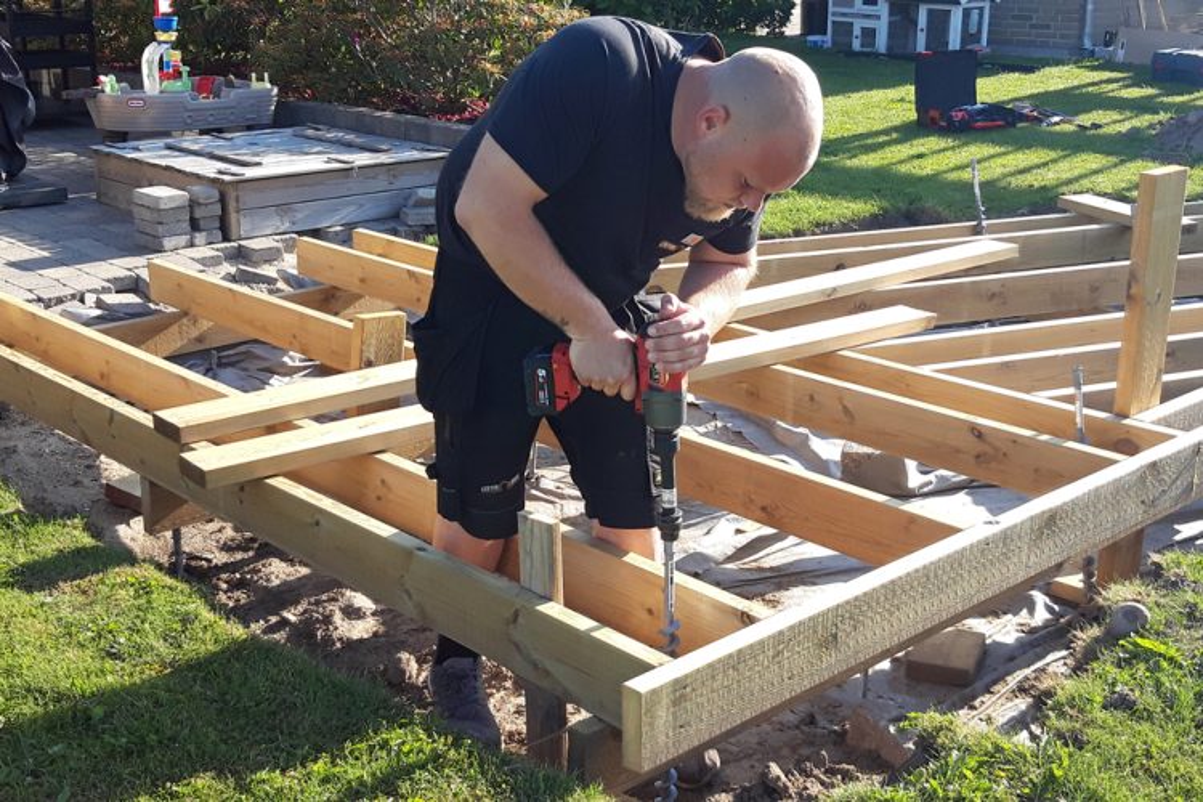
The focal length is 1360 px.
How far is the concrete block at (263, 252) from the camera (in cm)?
727.9
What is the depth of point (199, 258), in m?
7.242
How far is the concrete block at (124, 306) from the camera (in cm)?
629.7
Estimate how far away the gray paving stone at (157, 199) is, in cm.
719.9
